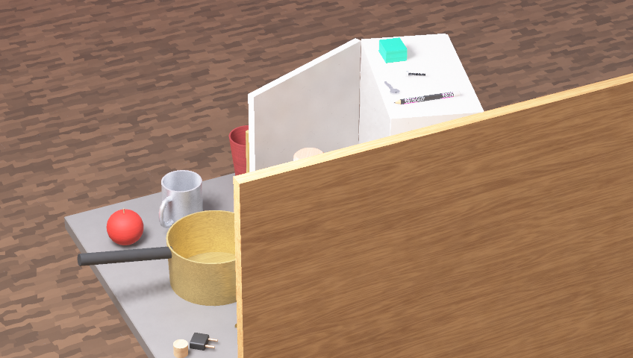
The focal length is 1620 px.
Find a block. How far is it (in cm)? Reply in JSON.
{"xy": [393, 50], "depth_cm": 301.9}
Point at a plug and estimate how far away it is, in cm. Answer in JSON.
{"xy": [201, 341], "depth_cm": 280.3}
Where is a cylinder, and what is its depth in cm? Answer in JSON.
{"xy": [181, 348], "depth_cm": 277.7}
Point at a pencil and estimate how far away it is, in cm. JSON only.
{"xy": [428, 98], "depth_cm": 290.8}
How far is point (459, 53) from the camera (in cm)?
522.0
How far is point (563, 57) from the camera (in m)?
5.204
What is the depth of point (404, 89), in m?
2.949
